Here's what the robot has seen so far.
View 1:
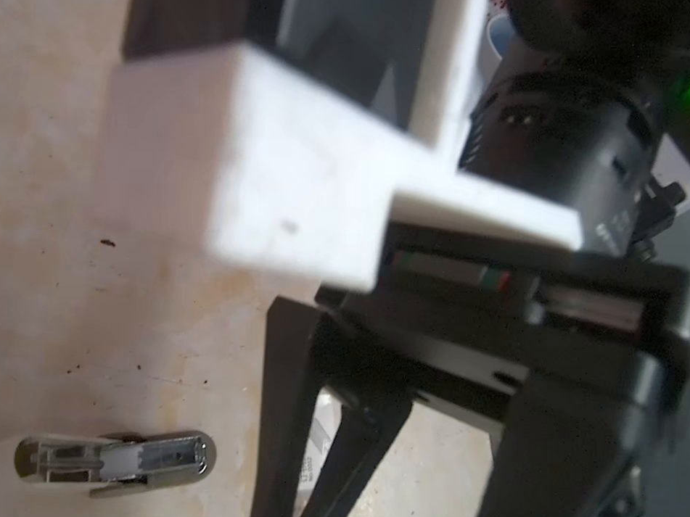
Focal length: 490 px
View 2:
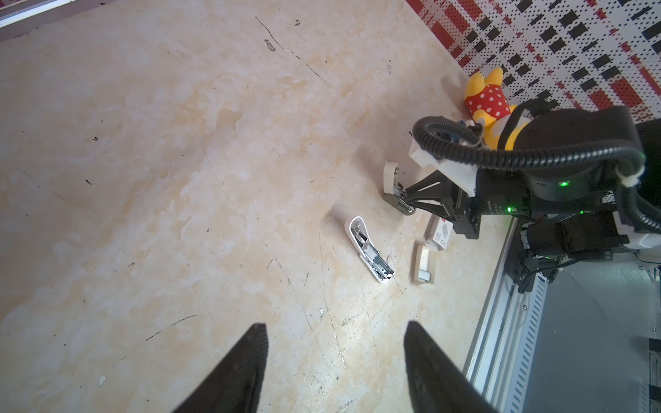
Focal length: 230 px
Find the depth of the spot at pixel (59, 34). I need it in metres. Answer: approx. 0.272 m
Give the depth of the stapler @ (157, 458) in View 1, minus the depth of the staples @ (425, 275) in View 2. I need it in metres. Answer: -0.114 m
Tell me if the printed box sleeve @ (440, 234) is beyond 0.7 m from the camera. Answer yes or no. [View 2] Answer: no
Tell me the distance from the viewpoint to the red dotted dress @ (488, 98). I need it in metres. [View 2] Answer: approx. 0.484 m
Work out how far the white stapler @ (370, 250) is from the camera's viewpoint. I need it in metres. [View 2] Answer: approx. 0.343 m
